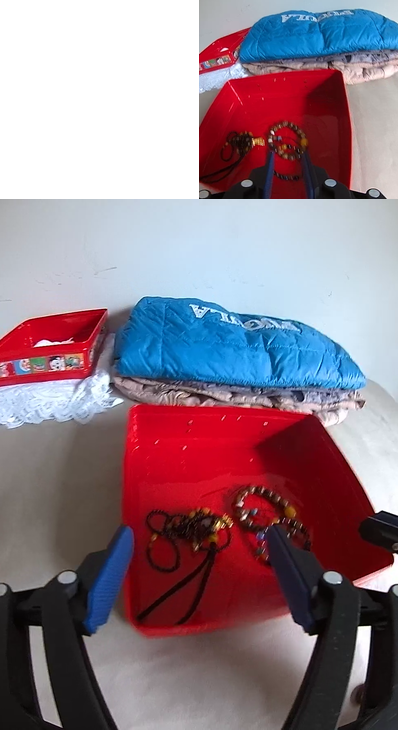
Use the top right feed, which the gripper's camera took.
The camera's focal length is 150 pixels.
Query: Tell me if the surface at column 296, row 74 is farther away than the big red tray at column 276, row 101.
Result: No.
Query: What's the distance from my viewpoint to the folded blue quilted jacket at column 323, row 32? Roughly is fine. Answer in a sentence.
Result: The range from the camera to the folded blue quilted jacket at column 323, row 32 is 13 inches.
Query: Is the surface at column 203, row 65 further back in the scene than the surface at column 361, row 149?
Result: Yes.
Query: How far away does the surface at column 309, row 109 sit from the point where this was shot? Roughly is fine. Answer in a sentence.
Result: The distance between the lens and the surface at column 309, row 109 is 11 inches.
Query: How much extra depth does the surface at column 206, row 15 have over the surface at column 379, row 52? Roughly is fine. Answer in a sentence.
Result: The range offset of the surface at column 206, row 15 beyond the surface at column 379, row 52 is 9 inches.
